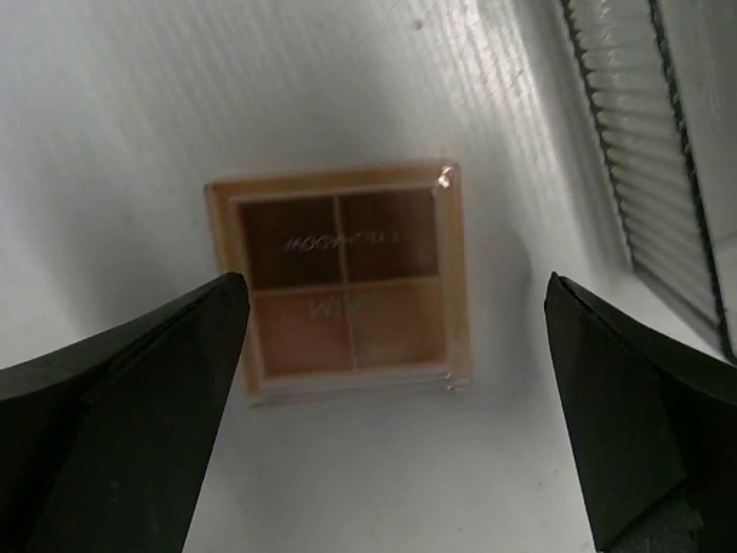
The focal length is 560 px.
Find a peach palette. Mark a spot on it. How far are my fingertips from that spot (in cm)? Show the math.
Where the fingertips would meet: pixel (395, 289), depth: about 14.9 cm
Peach palette: pixel (344, 283), depth: about 15.6 cm
Ahead = object depth - fingertip depth = 15.6 - 14.9 = 0.7 cm
Right of the fingertips: about -1.4 cm
Down from the fingertips: about -0.1 cm
Distance = sqrt(ahead^2 + right^2 + down^2) = sqrt(0.7^2 + (-1.4)^2 + (-0.1)^2) = 1.6 cm
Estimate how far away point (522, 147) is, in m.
0.15
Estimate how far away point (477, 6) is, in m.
0.14
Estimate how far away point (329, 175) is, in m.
0.15
